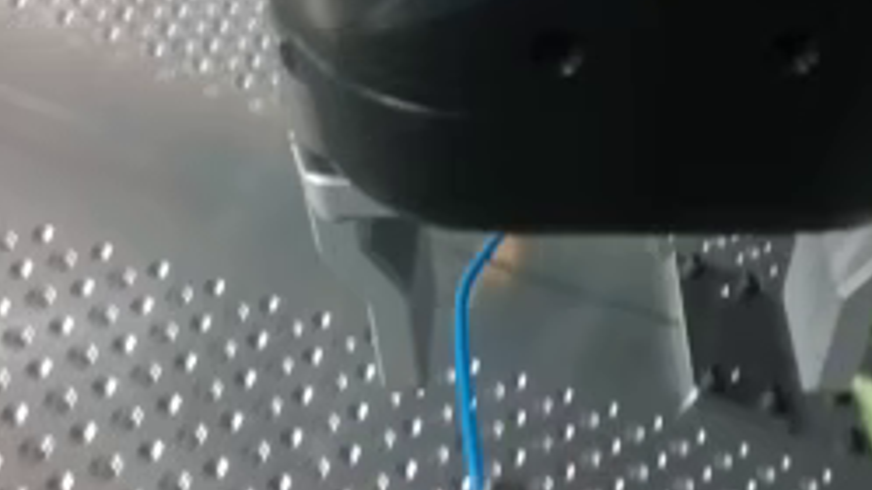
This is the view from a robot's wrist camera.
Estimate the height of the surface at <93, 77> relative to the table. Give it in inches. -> approximately 0.0 inches
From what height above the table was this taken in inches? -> approximately 10.8 inches
